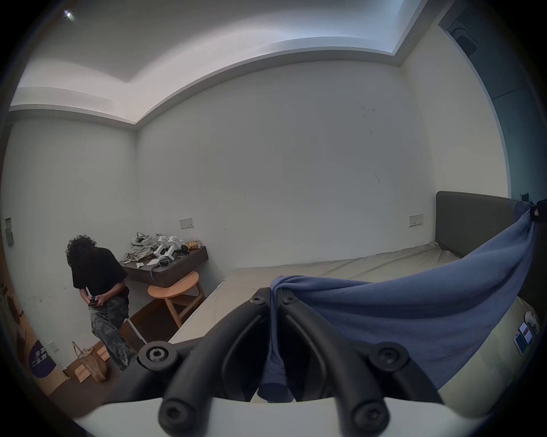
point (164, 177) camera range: 1.47 m
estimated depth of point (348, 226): 1.22 m
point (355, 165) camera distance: 1.13 m
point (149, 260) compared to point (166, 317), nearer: Point (149, 260)
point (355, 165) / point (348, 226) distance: 0.49 m
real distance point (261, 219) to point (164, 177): 1.20 m
